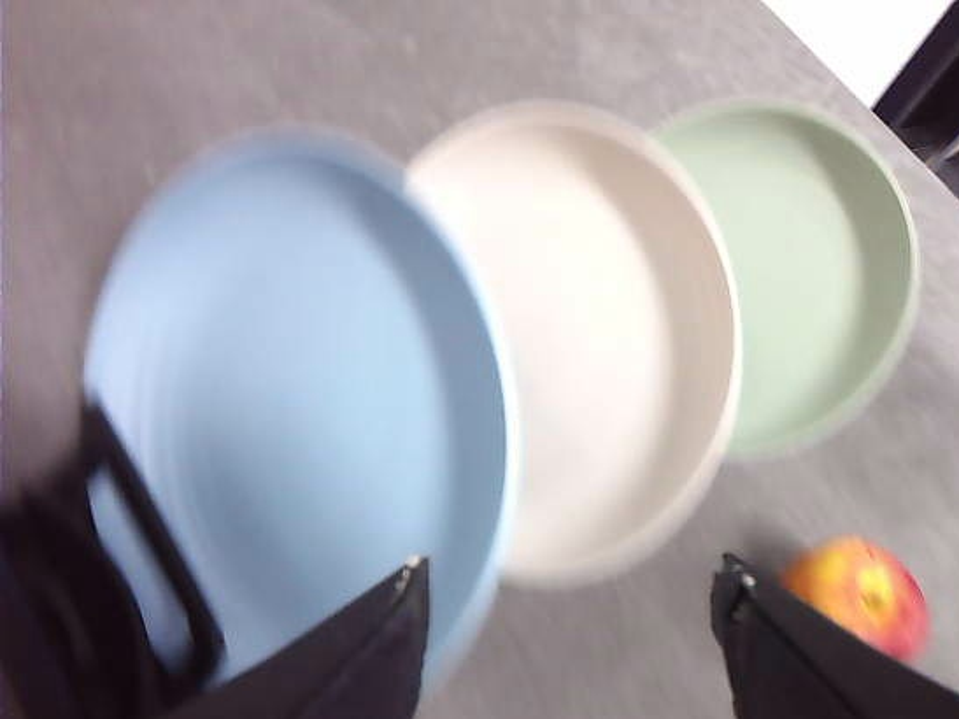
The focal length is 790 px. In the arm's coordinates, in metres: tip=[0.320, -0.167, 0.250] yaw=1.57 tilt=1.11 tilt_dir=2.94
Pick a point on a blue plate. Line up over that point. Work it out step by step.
Blue plate: at (297, 386)
Spot straight below the gripper: below the picture
Gap right in the picture: about -0.060 m
Gap up in the picture: about 0.146 m
Picture right, in the arm's axes = (cos(yaw), sin(yaw)) = (cos(1.57), sin(1.57)) = (0.001, 1.000)
Picture up, in the arm's axes = (-sin(yaw), cos(yaw)) = (-1.000, 0.001)
Move = gap right * picture right + gap up * picture up = -0.060 * (0.001, 1.000) + 0.146 * (-1.000, 0.001) = (-0.146, -0.060) m
Goal = tip + move = (0.320, -0.167) + (-0.146, -0.060) = (0.174, -0.227) m
Length of the move = sqrt((-0.146)^2 + (-0.060)^2) = 0.158 m
Lined up before moving (within 0.02 m)? 0.158 >= 0.02, so no
